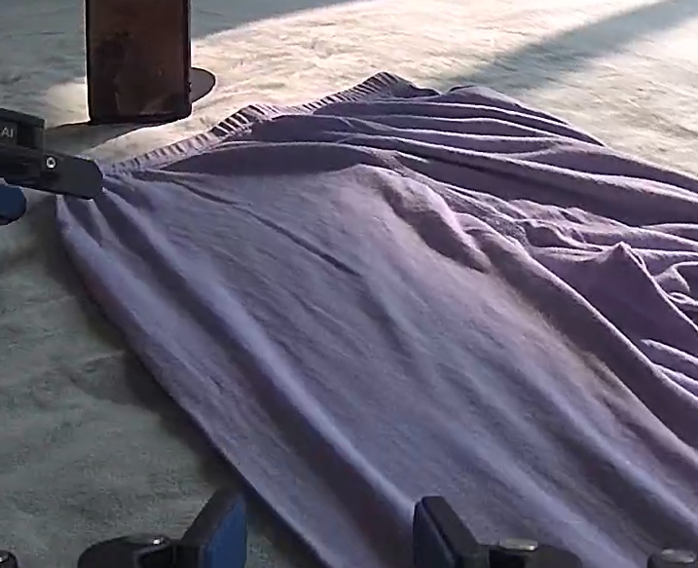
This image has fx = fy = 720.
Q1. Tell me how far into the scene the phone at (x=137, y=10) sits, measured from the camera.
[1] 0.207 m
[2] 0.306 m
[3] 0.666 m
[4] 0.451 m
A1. 4

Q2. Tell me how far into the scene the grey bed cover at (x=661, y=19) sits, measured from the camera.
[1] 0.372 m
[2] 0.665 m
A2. 2

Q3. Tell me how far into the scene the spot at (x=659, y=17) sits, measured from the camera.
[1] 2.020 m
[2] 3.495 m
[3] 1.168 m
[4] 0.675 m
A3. 4

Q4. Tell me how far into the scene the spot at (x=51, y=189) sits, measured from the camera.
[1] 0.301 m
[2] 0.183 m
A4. 1

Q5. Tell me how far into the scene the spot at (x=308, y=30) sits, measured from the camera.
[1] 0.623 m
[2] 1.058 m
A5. 1

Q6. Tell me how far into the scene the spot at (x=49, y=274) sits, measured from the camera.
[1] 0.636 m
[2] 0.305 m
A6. 2

